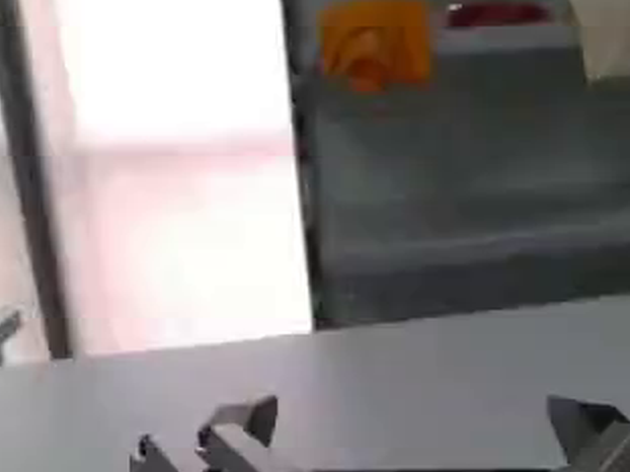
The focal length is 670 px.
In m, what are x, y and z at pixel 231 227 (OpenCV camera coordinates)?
(-0.213, -0.021, 1.774)

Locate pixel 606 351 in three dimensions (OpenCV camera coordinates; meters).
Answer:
(0.237, 0.094, 0.523)

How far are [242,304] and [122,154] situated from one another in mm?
493

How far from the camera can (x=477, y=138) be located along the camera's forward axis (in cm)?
151.7

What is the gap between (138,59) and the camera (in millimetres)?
1705

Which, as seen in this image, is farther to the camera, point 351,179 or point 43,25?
point 43,25

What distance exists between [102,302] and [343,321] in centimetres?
68.7

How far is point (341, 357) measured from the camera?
0.572m

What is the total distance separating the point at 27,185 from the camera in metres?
1.759

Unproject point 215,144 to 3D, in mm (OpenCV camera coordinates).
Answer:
(-248, -231, 1731)

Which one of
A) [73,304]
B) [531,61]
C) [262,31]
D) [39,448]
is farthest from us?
[73,304]

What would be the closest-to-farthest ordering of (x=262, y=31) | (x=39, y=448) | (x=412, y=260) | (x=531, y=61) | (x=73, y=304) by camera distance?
(x=39, y=448) → (x=412, y=260) → (x=531, y=61) → (x=262, y=31) → (x=73, y=304)

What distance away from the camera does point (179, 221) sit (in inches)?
70.04

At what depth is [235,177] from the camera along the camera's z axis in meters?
1.746

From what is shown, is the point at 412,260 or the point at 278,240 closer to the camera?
the point at 412,260

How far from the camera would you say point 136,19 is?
1.686 meters

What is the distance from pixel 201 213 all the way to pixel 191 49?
411mm

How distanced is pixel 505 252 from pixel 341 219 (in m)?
0.383

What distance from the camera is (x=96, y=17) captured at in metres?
1.692

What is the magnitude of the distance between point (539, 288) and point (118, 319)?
1.104m

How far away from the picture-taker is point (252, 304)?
5.939 ft

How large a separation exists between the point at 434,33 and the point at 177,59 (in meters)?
0.783

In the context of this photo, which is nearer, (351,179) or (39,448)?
(39,448)
